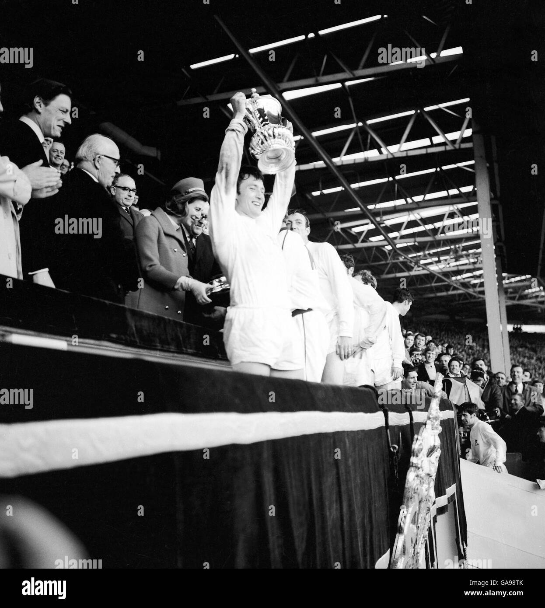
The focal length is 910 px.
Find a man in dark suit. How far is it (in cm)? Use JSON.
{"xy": [92, 228], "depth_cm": 463.3}
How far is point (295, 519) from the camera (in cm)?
341.6
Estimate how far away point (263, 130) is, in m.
4.865
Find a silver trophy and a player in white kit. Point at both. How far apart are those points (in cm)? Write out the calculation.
Silver trophy: pixel (269, 134), depth ≈ 486.0 cm
Player in white kit: pixel (253, 261), depth ≈ 448.0 cm
Offset across the image ≈ 70.4 cm
Depth offset = 486.0 − 448.0 = 38.0 cm
Total distance = √(offset across the image² + depth offset²) = √(70.4² + 38.0²) = 80.0 cm
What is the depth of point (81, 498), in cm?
269.8
